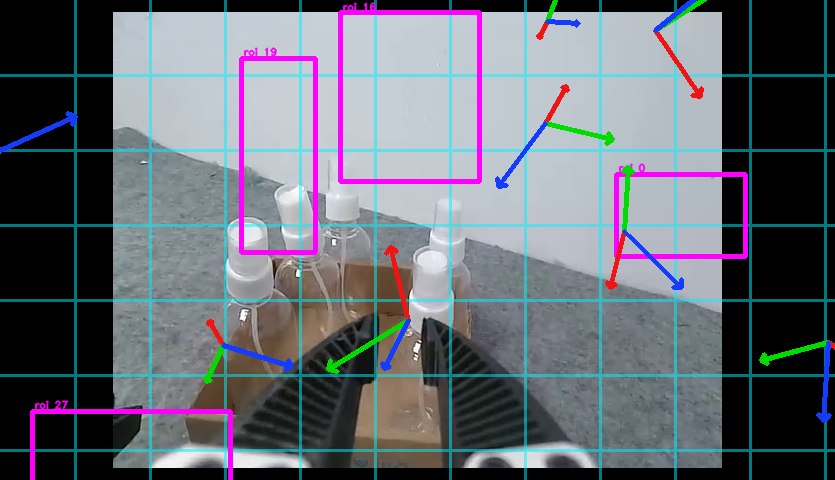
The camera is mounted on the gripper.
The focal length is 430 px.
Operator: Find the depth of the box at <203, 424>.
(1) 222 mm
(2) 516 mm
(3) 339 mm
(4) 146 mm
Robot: 1
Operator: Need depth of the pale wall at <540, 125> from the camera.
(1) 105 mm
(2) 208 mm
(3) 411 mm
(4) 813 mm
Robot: 3
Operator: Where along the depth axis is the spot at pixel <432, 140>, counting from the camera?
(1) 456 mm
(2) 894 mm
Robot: 1
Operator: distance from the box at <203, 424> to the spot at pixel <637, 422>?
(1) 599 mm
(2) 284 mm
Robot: 2
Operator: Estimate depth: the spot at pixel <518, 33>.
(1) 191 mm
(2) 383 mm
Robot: 2
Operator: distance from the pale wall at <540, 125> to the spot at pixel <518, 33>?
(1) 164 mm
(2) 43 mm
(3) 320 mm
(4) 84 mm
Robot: 4
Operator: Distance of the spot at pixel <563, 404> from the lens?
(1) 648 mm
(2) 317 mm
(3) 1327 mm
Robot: 2
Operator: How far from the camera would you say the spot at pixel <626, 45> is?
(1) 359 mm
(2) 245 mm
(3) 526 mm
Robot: 1
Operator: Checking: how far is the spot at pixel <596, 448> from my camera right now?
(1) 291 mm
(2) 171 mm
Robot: 1
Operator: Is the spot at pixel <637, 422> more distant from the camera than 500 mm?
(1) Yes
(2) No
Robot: 2
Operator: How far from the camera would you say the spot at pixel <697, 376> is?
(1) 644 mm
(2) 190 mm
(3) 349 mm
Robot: 3
